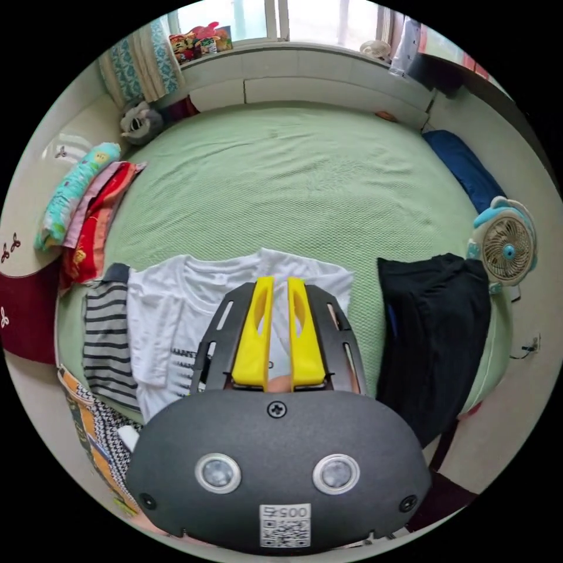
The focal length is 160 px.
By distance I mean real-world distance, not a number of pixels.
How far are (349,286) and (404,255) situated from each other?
0.170 meters

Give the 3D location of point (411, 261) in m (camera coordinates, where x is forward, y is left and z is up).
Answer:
(0.310, -0.297, 0.055)

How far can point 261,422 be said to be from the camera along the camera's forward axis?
41 mm

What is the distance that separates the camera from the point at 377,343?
0.898ft

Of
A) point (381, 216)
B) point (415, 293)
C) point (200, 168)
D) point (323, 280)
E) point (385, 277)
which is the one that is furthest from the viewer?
point (200, 168)

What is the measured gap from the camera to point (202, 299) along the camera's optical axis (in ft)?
1.009

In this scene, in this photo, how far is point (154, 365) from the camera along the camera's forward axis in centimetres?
26.7

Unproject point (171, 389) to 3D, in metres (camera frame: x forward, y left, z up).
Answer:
(0.261, 0.242, -0.225)

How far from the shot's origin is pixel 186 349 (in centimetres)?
28.2

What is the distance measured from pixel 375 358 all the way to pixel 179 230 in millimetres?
524

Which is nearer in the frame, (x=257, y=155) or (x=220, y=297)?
(x=220, y=297)

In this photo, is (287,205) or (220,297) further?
(287,205)

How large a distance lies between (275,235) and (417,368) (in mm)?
345

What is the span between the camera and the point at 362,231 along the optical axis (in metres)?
0.336

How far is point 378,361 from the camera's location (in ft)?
0.870

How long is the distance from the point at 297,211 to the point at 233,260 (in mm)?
182

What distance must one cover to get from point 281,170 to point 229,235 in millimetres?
255

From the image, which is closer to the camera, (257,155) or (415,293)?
(415,293)

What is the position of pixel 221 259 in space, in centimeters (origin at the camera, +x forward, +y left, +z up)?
(33.0, 13.2, 5.4)

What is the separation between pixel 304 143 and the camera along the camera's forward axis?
458 mm

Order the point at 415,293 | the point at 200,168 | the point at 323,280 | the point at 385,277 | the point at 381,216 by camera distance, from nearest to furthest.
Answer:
the point at 415,293 < the point at 385,277 < the point at 323,280 < the point at 381,216 < the point at 200,168

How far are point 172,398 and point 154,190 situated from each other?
64.2cm

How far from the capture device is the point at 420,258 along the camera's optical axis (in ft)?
1.017
